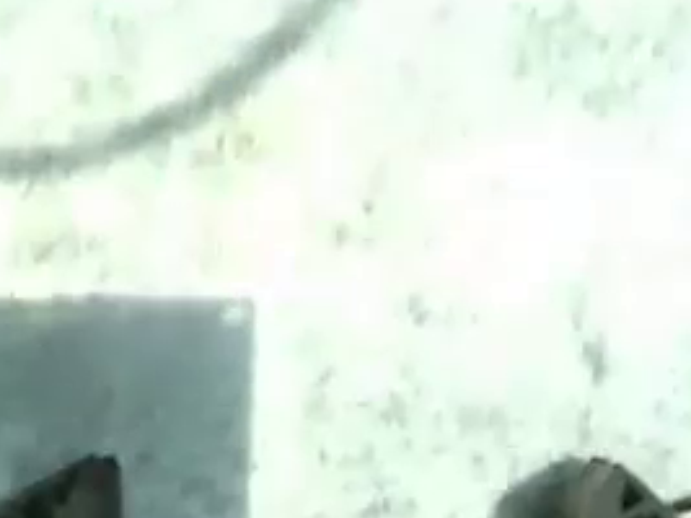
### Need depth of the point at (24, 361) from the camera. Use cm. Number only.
11.2

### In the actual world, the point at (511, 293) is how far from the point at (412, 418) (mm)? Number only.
16

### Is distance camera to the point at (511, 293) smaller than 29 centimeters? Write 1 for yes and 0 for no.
1

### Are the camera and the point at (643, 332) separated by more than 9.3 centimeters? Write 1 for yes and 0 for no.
1

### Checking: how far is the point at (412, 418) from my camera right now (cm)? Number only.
11.9

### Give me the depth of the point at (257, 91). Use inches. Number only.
4.3

